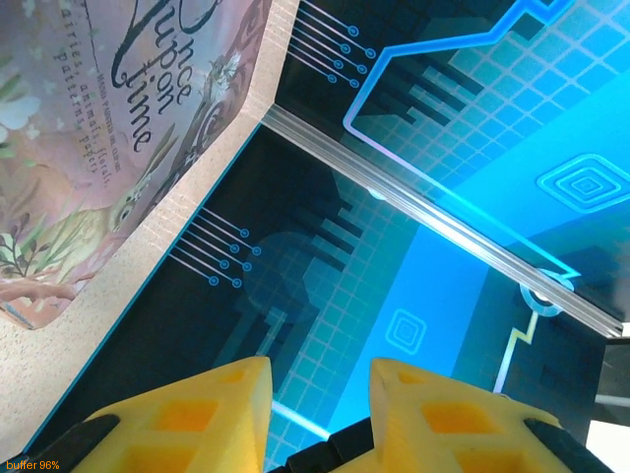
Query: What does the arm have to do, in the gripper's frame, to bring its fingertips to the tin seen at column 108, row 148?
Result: 2.9 inches to the left, 1.6 inches up, 2.4 inches forward
